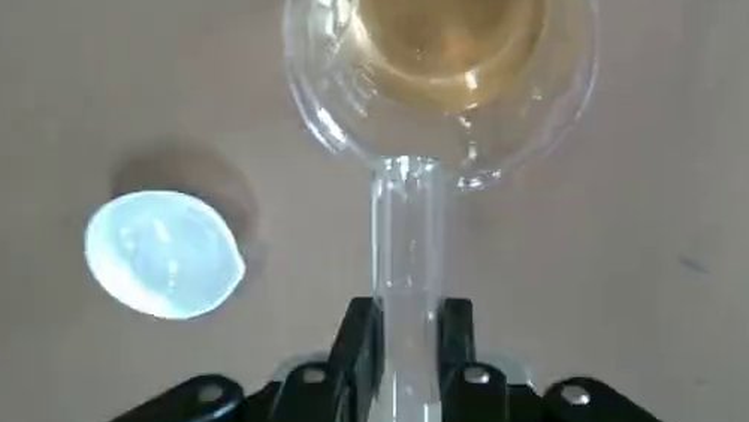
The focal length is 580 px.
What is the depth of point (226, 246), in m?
0.254
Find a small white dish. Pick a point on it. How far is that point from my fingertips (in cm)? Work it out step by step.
Where the fingertips would meet: at (412, 328), depth ≈ 15.6 cm
Small white dish: at (160, 250), depth ≈ 25.7 cm
Forward = object depth - fingertip depth = 25.7 - 15.6 = 10.1 cm
Right of the fingertips ≈ -11.8 cm
Down from the fingertips ≈ -0.1 cm
Distance = sqrt(forward^2 + right^2 + down^2) = sqrt(10.1^2 + (-11.8)^2 + (-0.1)^2) = 15.5 cm
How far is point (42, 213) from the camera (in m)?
0.269
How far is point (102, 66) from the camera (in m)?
0.240
